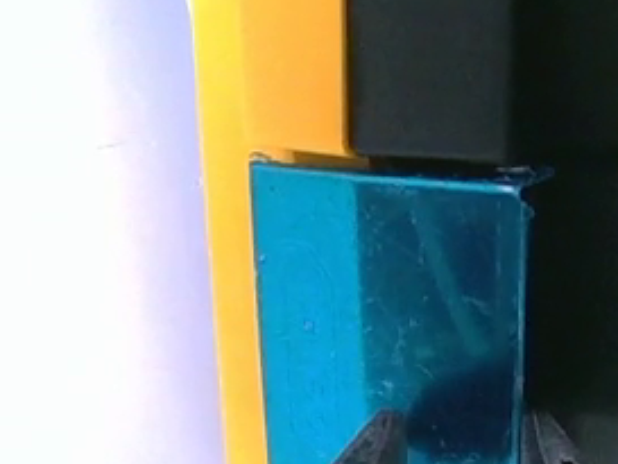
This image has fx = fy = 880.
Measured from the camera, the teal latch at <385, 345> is 0.150 m away.
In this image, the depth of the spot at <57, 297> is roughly 0.493 m.
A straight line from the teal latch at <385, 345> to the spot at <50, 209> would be 0.384 m long.
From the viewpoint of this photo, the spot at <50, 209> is 0.503 m away.
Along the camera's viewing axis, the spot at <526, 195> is 0.135 m out.
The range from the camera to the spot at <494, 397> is 0.138 m.
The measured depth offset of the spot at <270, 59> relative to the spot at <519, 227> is 0.027 m.
